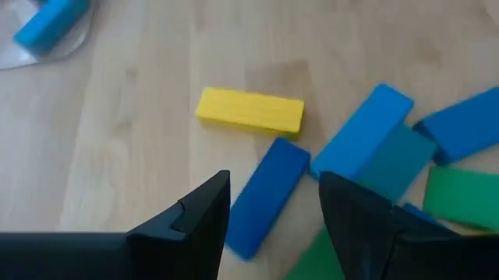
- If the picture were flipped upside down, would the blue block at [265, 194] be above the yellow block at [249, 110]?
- yes
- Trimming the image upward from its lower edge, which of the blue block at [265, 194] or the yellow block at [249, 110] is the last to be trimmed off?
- the yellow block
